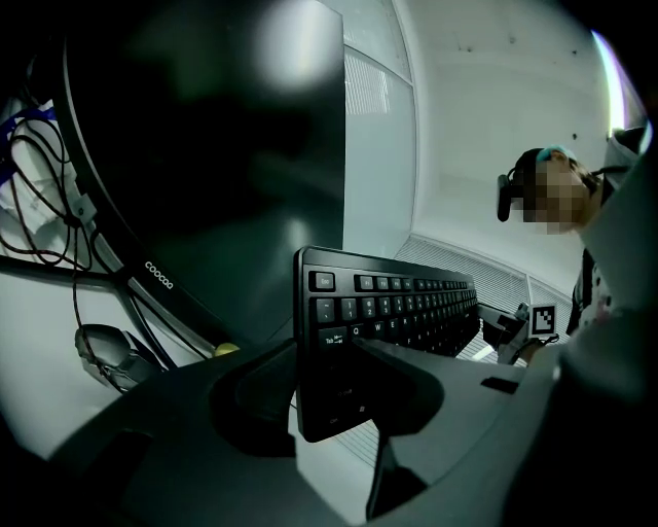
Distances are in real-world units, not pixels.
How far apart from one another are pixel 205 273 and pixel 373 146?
2.627 ft

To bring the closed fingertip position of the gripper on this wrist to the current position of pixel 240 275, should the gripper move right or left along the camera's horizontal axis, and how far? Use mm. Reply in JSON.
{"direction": "left", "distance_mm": 142}

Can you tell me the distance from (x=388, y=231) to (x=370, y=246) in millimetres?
241

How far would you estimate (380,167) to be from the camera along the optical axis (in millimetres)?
704

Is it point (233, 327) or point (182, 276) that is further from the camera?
point (233, 327)

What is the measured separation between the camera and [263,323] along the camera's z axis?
0.321m

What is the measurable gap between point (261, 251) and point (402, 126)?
1.144 m

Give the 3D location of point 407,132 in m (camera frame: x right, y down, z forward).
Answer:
(0.550, -0.901, 0.805)

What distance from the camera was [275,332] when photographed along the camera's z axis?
37.8cm

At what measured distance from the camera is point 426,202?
50.66 inches

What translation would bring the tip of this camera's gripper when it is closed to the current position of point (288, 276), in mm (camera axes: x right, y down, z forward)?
(-89, -26, 208)

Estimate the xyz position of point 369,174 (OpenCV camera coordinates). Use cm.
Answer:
(19.8, -41.7, 65.5)

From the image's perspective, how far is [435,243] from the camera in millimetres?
1306

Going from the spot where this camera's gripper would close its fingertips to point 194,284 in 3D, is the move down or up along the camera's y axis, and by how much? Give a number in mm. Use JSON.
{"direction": "up", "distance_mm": 26}

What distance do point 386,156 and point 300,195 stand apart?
74.4 centimetres

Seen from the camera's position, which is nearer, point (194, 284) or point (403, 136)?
point (194, 284)

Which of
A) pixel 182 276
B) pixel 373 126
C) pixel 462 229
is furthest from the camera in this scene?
pixel 462 229

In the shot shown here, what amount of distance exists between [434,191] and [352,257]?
1582mm

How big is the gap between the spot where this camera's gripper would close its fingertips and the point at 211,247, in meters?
0.177

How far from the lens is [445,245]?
1.254 metres

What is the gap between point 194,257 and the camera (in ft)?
0.502

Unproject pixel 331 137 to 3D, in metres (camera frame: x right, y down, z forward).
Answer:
(0.007, -0.221, 0.228)

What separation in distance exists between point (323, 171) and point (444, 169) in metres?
1.411

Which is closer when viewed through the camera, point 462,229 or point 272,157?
point 272,157

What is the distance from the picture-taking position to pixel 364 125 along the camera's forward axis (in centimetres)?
51.7

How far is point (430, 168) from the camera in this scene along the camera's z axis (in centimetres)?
109.4

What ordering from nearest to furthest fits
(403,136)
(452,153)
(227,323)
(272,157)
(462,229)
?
(272,157) → (227,323) → (403,136) → (452,153) → (462,229)
